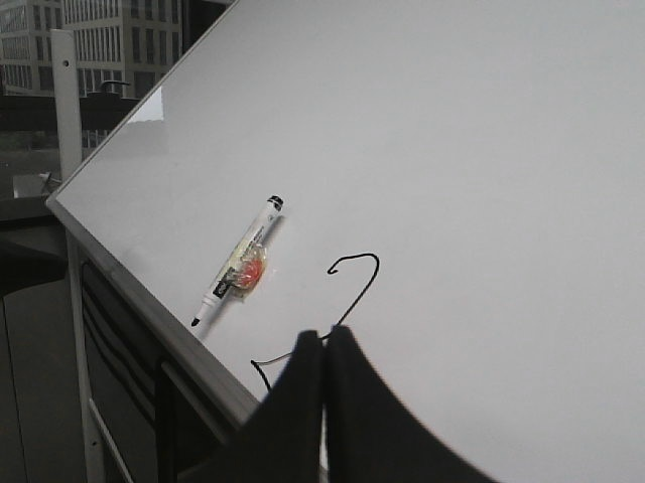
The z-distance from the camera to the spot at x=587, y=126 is 34.5 centimeters.
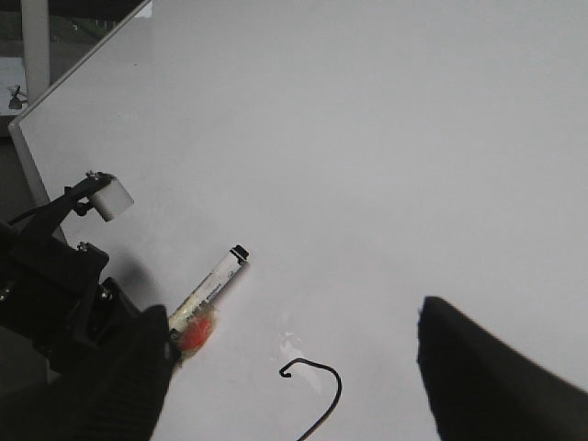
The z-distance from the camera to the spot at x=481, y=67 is 37.4 centimeters.
